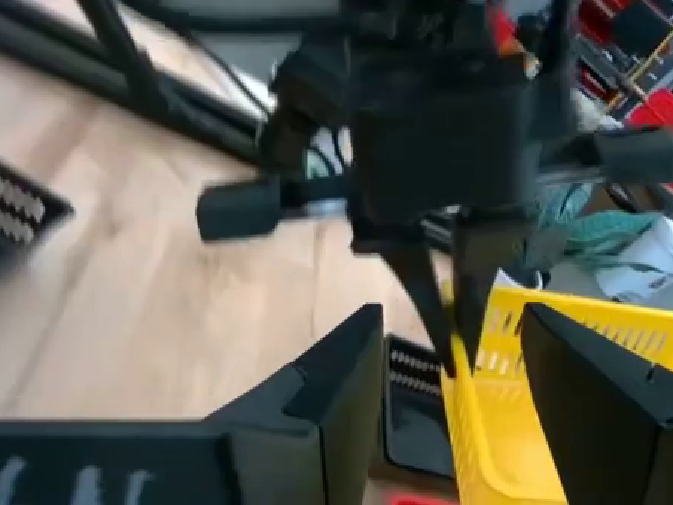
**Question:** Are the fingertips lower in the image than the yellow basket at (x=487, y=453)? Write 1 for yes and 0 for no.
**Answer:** 0

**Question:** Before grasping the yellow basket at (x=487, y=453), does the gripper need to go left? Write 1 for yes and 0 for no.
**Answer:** 0

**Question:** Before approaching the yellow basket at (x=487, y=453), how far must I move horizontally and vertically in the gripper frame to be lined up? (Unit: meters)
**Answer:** right: 0.017 m; down: 0.065 m

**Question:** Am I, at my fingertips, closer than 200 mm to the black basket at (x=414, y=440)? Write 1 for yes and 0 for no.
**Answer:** 0

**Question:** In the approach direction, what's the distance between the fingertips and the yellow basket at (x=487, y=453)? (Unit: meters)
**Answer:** ~0.028 m

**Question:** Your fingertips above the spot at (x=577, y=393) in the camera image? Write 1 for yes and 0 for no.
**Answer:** 1

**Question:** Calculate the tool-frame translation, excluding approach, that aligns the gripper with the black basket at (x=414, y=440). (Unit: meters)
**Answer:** left: 0.002 m; down: 0.252 m

